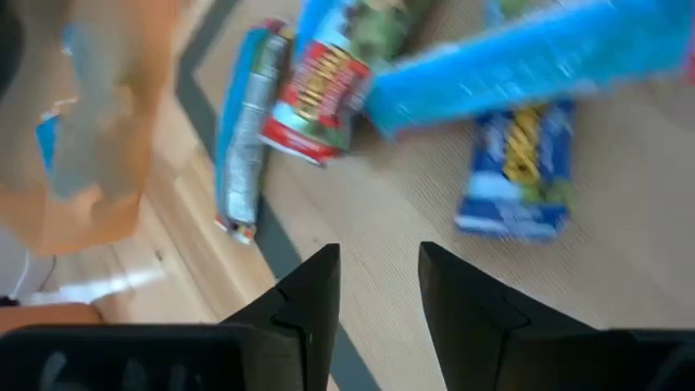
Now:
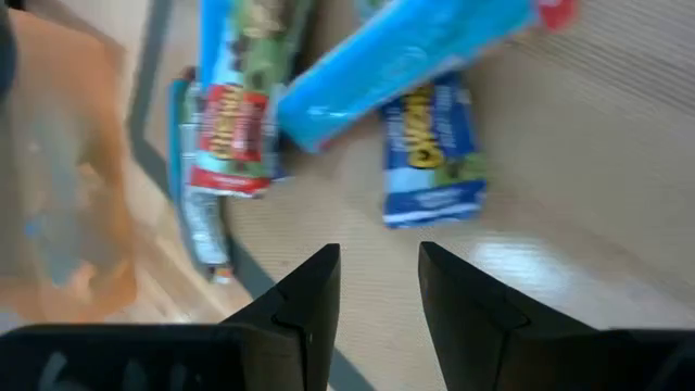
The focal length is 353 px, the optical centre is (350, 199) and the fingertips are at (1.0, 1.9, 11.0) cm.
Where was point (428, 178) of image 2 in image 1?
[517, 191]
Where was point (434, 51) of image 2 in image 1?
[572, 73]
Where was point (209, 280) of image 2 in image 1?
[228, 236]
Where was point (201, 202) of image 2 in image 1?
[248, 156]
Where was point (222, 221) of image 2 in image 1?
[259, 181]
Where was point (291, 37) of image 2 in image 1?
[407, 20]
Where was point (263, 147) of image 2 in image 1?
[344, 117]
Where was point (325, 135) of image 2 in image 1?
[413, 123]
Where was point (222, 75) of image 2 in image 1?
[327, 34]
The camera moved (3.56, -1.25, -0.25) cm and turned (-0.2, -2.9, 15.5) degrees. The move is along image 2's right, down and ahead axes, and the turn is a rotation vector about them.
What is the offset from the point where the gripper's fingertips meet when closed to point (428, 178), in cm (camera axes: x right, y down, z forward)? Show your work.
Same point in image 1: (517, 191)
Lens distortion: small
Without the rotation = (517, 191) rotated by (0.2, 2.9, -15.5) degrees = (531, 142)
Parallax in x = 531 - 428 = 103 px
Pixels from centre = 531 - 350 = 181 px
Depth = (focal length * move right - pixels from centre * move ahead) / parallax = (353 * 3.56 - 181 * (-0.25)) / 103 = (1256.68 - (-45.25)) / 103 = 1301.93 / 103 = 12.6 cm
Right of the camera = (x - centre x) * depth / focal length = (428 - 350) * 12.6 / 353 = 2.8 cm
Down from the camera = (y - centre y) * depth / focal length = (178 - 199) * 12.6 / 353 = -0.7 cm
From the fingertips = (right, down, depth) - fingertips = (2.8, -0.7, 12.6) - (1.0, 1.9, 11.0) = (1.8, -2.6, 1.6) cm
If I closed now, would that point be between the fingertips? no
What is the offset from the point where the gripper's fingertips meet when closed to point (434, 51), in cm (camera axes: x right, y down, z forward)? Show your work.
Same point in image 1: (572, 73)
Lens distortion: small
Without the rotation = (572, 73) rotated by (0.2, 2.9, -15.5) degrees = (554, 9)
Parallax in x = 554 - 434 = 120 px
Pixels from centre = 554 - 350 = 204 px
Depth = (focal length * move right - pixels from centre * move ahead) / parallax = (353 * 3.56 - 204 * (-0.25)) / 120 = (1256.68 - (-51)) / 120 = 1307.68 / 120 = 10.9 cm
Right of the camera = (x - centre x) * depth / focal length = (434 - 350) * 10.9 / 353 = 2.6 cm
Down from the camera = (y - centre y) * depth / focal length = (51 - 199) * 10.9 / 353 = -4.6 cm
From the fingertips = (right, down, depth) - fingertips = (2.6, -4.6, 10.9) - (1.0, 1.9, 11.0) = (1.6, -6.5, -0.1) cm
If I closed now, would that point be between the fingertips? no
